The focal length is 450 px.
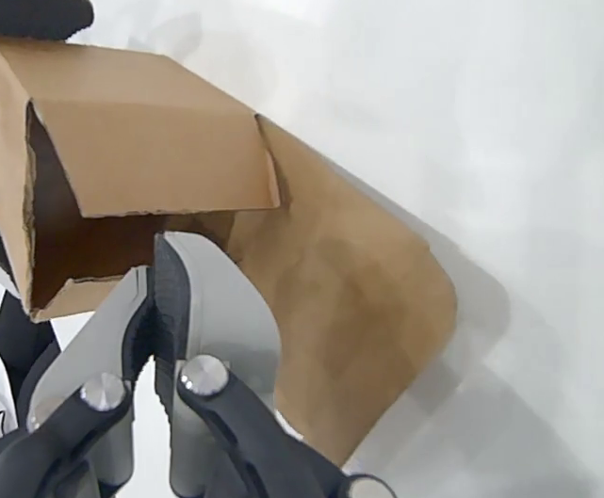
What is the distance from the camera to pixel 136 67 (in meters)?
0.163

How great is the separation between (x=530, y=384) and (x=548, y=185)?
0.133ft

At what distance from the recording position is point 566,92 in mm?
95

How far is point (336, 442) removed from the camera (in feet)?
0.447

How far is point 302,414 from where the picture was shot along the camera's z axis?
147 mm

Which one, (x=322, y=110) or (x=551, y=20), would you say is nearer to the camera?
(x=551, y=20)

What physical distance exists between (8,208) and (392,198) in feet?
0.416

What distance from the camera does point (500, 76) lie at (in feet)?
0.338

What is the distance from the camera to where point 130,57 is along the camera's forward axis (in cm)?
17.1

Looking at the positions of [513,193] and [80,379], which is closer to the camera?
[80,379]

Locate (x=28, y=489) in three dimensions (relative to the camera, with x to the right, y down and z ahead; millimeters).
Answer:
(-39, 36, 56)

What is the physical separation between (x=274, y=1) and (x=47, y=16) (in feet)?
0.288

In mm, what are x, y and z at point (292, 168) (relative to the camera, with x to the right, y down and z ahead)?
(-3, -26, 145)

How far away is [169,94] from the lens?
146mm

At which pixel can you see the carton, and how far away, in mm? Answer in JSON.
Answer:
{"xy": [137, 126], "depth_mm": 126}

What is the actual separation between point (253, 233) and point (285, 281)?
0.86 inches

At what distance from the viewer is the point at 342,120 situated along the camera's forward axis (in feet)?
0.439

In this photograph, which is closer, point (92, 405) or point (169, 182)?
point (92, 405)
